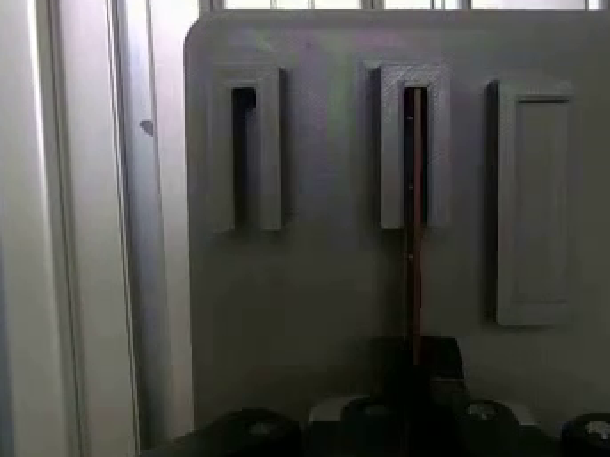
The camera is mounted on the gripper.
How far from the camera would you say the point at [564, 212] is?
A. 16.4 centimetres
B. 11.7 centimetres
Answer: A
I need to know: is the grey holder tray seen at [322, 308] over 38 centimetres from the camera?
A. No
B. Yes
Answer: A
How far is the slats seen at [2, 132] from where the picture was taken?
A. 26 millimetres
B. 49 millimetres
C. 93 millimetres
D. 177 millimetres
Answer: D
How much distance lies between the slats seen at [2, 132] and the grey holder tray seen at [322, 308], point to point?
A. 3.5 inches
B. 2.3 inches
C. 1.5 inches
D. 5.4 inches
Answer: A
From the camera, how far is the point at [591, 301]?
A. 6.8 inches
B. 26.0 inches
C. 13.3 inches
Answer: A
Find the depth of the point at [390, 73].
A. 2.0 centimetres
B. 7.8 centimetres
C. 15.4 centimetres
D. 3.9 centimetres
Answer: C
